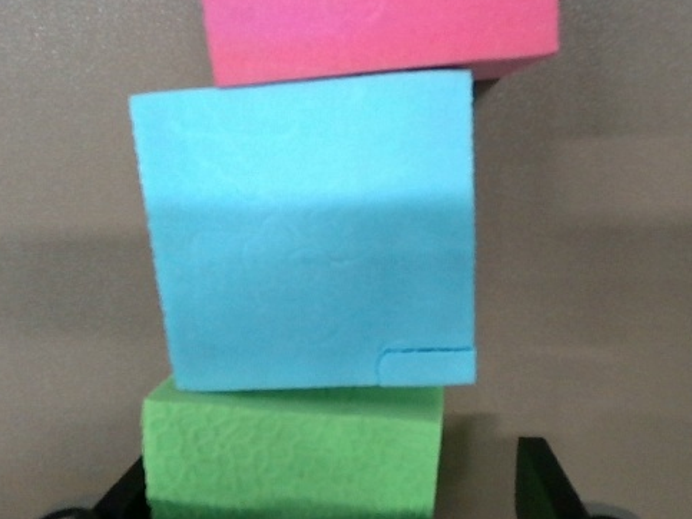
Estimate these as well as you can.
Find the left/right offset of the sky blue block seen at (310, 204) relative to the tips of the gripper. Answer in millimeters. left by 4
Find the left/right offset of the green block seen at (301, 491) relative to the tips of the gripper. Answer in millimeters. left by 8
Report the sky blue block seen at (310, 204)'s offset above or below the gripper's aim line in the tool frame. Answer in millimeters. up by 77
